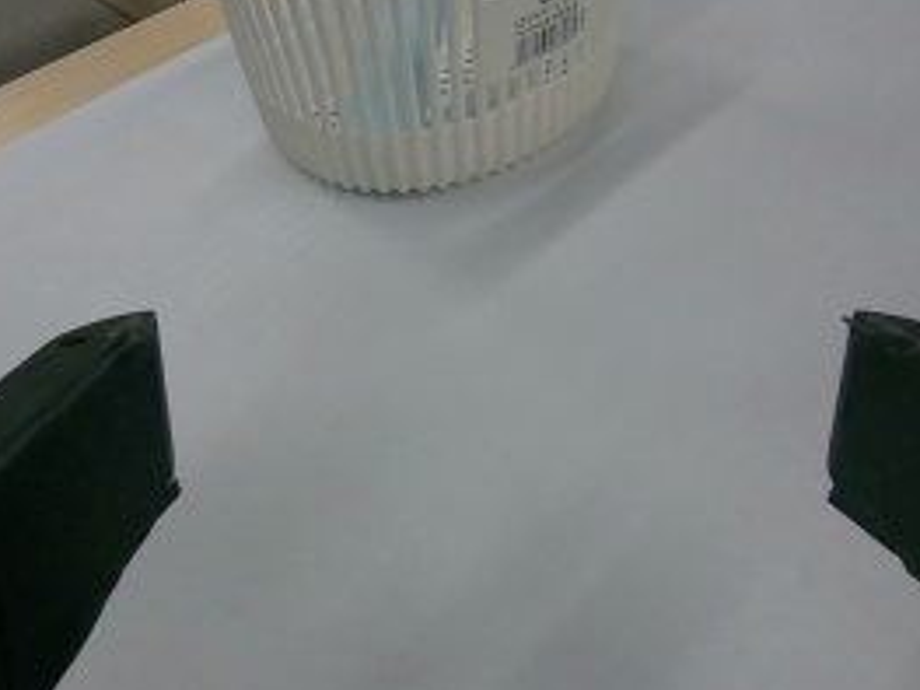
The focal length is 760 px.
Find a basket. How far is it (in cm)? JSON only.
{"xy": [435, 29], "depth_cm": 22.8}
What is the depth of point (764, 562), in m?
0.182
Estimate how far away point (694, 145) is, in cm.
29.6
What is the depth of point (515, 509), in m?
0.196
